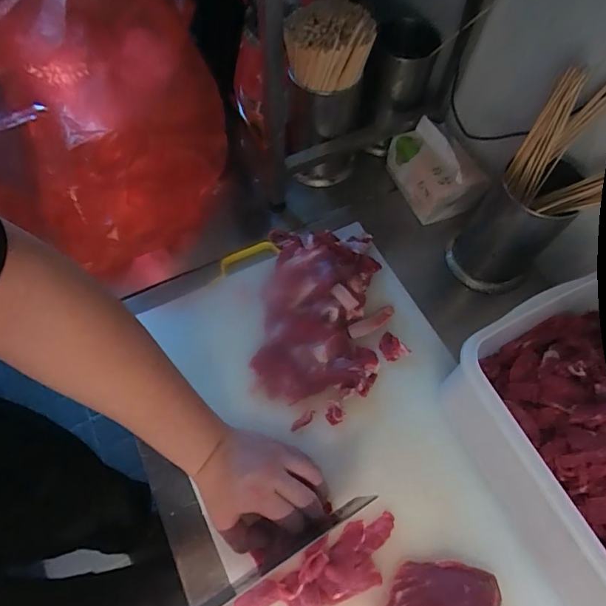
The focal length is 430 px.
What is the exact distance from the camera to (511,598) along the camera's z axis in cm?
42.3

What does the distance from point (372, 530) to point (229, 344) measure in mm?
263

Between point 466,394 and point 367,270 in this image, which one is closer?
point 466,394

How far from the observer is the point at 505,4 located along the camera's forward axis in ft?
1.590

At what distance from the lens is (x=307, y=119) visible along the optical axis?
632mm

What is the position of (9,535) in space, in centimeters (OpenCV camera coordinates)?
(-32.6, 25.8, 47.3)

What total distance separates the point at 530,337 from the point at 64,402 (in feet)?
3.392

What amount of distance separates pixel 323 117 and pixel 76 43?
1.068 feet

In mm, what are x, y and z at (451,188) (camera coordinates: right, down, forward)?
(203, -157, 584)

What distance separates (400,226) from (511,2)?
29.4 cm

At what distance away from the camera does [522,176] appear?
49.4 cm

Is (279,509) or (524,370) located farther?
(524,370)

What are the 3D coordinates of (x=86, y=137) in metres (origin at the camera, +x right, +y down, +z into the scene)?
(-0.259, -0.199, 0.512)

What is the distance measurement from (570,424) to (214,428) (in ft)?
1.176

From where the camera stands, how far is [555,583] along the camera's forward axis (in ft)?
1.375

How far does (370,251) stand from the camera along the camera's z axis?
23.04 inches

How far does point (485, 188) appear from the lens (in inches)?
23.72

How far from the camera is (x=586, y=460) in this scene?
409 mm

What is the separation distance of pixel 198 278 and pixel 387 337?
0.272m

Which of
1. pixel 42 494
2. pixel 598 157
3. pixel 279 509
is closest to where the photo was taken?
pixel 279 509

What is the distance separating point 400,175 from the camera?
2.073ft

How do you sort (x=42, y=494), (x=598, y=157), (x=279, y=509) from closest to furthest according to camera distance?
1. (x=279, y=509)
2. (x=598, y=157)
3. (x=42, y=494)

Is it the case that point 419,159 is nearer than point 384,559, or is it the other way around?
point 384,559
